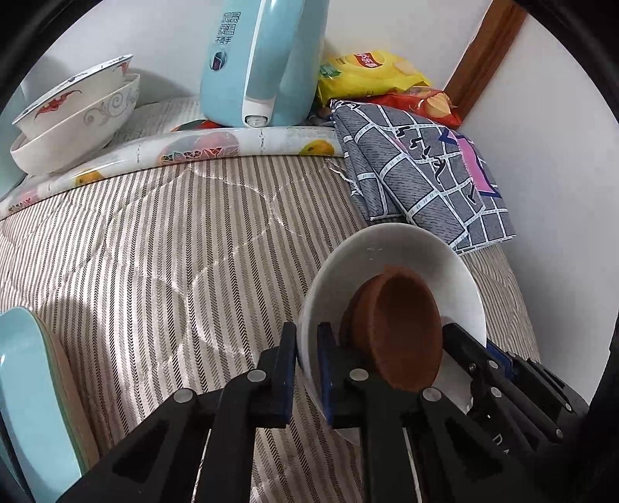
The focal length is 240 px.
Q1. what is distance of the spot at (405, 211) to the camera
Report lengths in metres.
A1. 0.185 metres.

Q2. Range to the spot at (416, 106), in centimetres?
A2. 24.9 centimetres or so.

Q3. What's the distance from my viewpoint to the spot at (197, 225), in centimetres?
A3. About 17.2 centimetres from the camera.

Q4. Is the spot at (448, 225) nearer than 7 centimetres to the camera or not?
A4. No.

